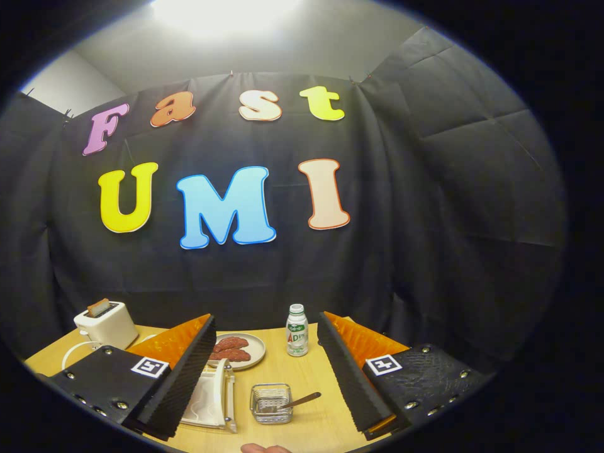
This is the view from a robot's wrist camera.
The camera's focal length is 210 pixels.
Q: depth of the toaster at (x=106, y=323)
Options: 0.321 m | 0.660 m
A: 0.321 m
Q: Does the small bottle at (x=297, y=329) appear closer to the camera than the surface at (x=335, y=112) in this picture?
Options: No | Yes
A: Yes
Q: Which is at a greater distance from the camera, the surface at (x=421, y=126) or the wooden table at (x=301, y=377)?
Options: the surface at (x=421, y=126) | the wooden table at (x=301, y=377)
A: the surface at (x=421, y=126)
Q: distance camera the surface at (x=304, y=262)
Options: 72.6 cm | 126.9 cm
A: 72.6 cm
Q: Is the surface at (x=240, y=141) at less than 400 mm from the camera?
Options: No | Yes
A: No
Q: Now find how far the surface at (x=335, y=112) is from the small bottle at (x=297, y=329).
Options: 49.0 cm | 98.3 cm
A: 98.3 cm
